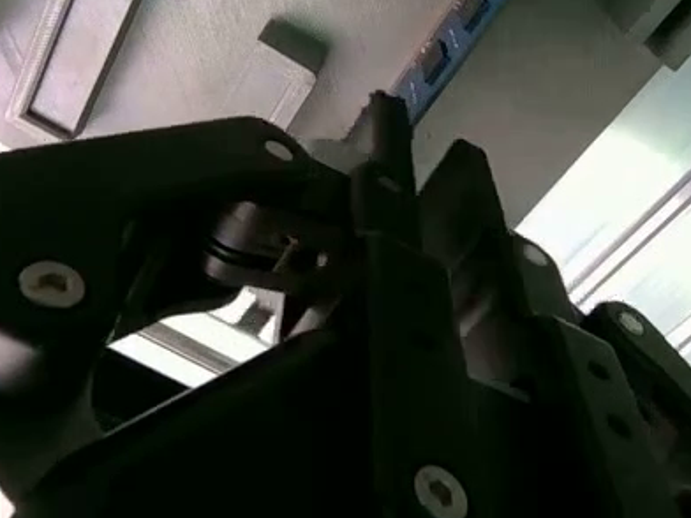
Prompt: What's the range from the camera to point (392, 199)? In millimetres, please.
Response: ~120 millimetres.

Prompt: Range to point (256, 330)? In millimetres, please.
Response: ~245 millimetres.

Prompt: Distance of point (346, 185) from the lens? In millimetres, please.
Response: ~120 millimetres.

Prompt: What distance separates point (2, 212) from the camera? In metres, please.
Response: ~0.079 metres.

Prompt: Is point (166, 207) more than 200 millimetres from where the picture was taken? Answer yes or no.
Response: No.

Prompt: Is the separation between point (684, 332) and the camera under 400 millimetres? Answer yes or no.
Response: Yes.

